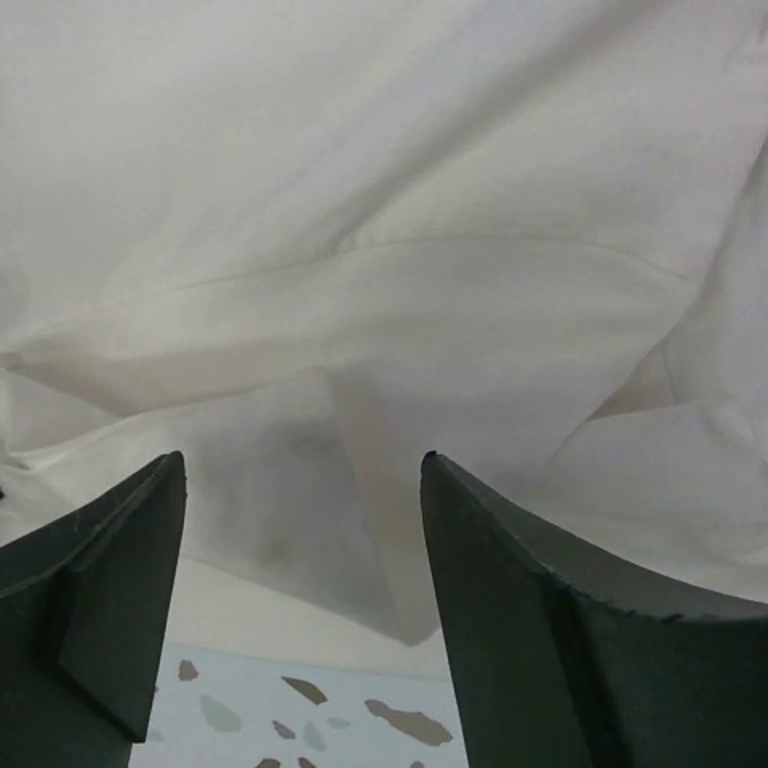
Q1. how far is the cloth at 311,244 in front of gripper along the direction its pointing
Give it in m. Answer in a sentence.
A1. For the fingertips to be even with the cloth at 311,244, the arm must advance 0.069 metres.

